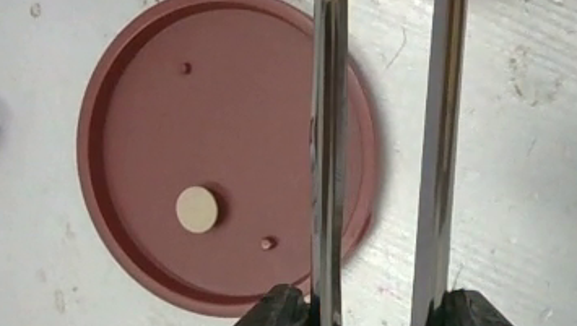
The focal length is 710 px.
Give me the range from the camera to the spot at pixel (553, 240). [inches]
Depth: 10.9 inches.
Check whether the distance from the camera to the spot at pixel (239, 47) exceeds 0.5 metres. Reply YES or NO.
NO.
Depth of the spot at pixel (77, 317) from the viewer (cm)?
37.3 centimetres or so.
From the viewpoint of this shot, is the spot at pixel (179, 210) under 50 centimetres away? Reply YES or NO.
YES.
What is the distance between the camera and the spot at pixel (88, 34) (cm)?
Somewhere near 35.6 centimetres.
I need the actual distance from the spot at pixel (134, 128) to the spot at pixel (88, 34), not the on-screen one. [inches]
I'd say 2.0 inches.
